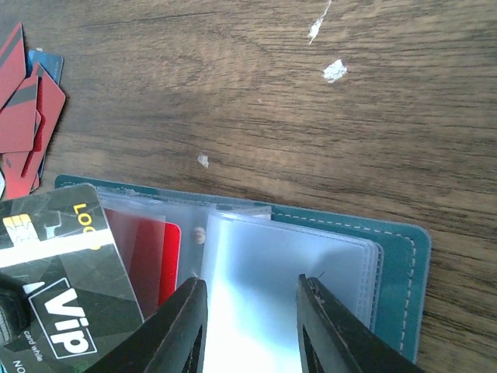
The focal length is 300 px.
(1) Give the sideways, vertical and forward/back distances from the fingertips to the red card seen at 18,114. I need it in inches. A rough figure will do. Number only. Use signs: + is right and down and forward.
Solution: [-7, -1, 6]
